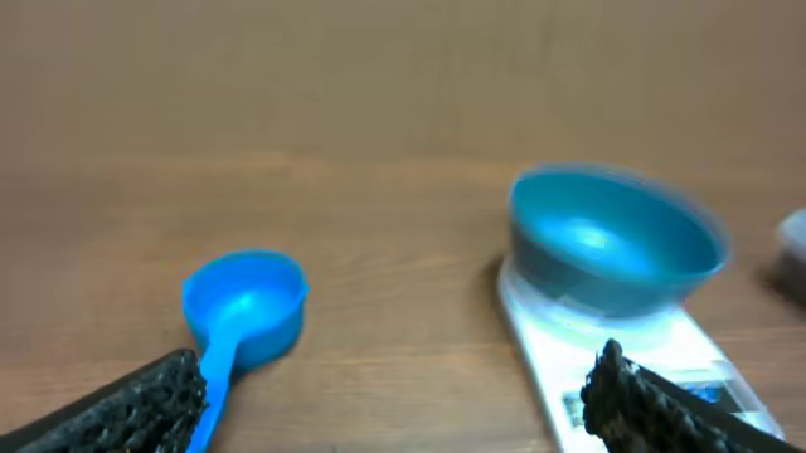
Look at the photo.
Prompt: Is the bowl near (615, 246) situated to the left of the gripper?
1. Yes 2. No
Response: 2

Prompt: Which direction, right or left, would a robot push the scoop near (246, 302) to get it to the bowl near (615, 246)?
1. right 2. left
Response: 1

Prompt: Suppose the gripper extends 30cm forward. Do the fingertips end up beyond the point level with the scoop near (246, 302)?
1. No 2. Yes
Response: 2

